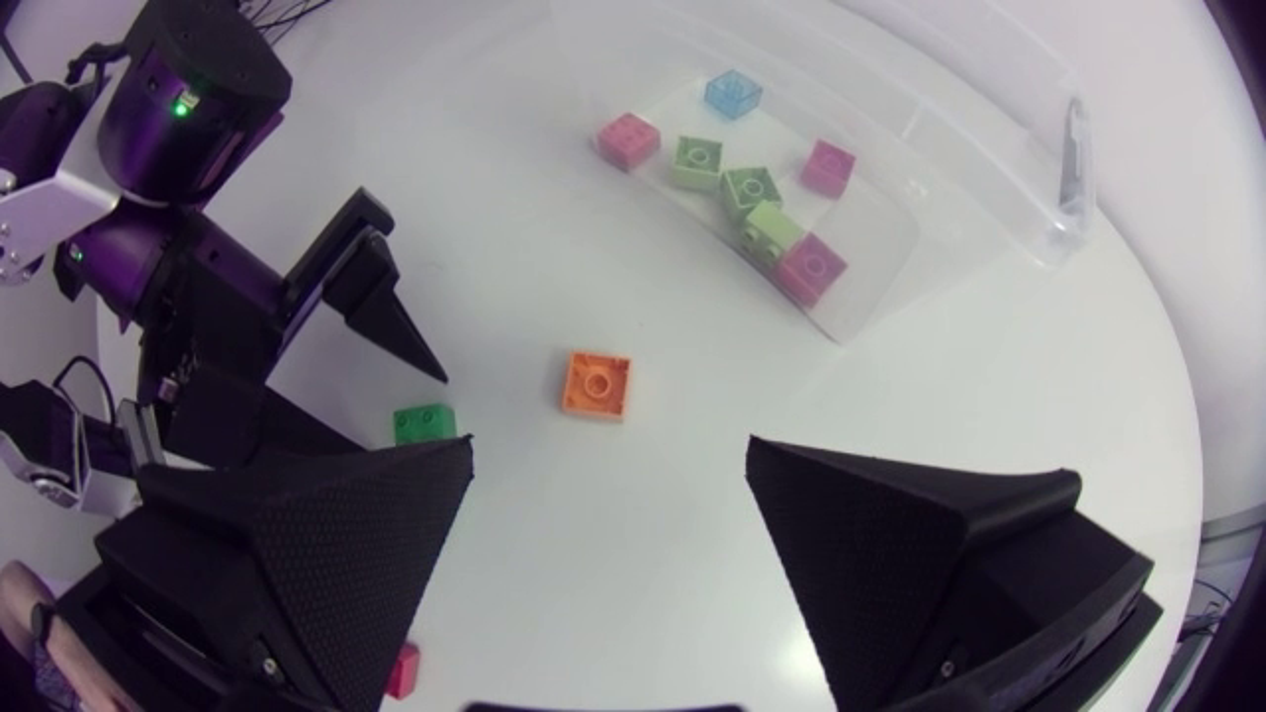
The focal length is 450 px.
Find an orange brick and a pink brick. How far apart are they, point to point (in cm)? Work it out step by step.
Orange brick: pixel (596, 392), depth ≈ 23.5 cm
Pink brick: pixel (630, 137), depth ≈ 26.3 cm
Gap across the image ≈ 15.5 cm
Depth gap = 26.3 - 23.5 = 2.8 cm
Total distance = sqrt(gap across the image^2 + depth gap^2) = sqrt(15.5^2 + 2.8^2) = 15.8 cm
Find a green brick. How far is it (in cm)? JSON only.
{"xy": [424, 424], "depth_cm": 22.6}
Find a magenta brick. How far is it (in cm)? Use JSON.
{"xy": [812, 267], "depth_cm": 22.1}
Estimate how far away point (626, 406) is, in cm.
22.2
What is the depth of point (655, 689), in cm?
18.7
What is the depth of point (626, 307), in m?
0.267
